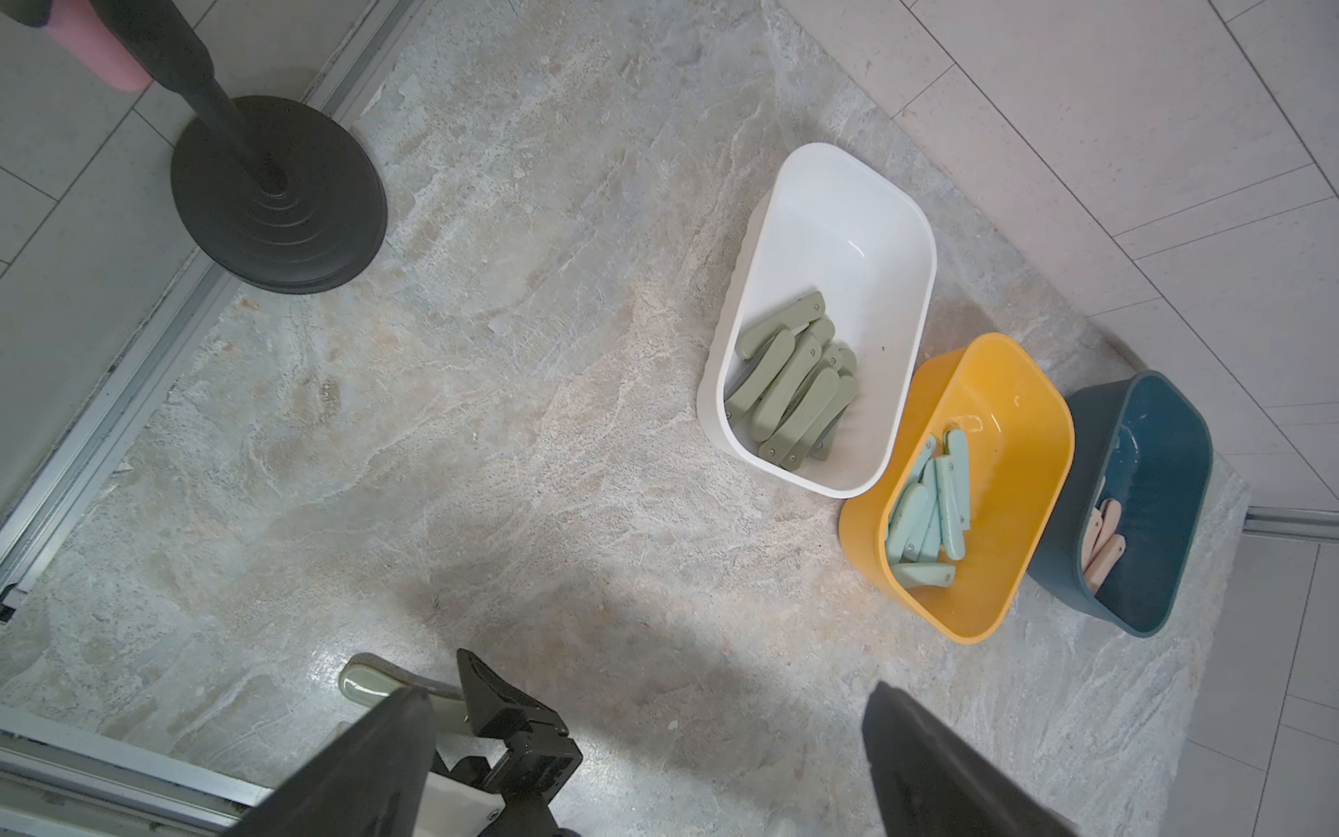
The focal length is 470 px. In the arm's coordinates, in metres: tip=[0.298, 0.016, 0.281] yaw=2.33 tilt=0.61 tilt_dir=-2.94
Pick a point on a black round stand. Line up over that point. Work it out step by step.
Black round stand: at (300, 239)
Where the gripper would land: (526, 525)
Offset right in the image ≈ -0.139 m
Offset up in the image ≈ 0.175 m
Image right, in the arm's axes = (cos(yaw), sin(yaw)) = (cos(2.33), sin(2.33)) = (-0.688, 0.725)
Image up, in the arm's axes = (-sin(yaw), cos(yaw)) = (-0.725, -0.688)
Move = offset right × image right + offset up × image up = -0.139 × (-0.688, 0.725) + 0.175 × (-0.725, -0.688) = (-0.031, -0.221) m
New position = tip + move = (0.298, 0.016) + (-0.031, -0.221) = (0.267, -0.205) m
Distance to move = √((-0.031)² + (-0.221)²) = 0.223 m
Already lined up (within 0.02 m)? 0.223 ≥ 0.02, so no
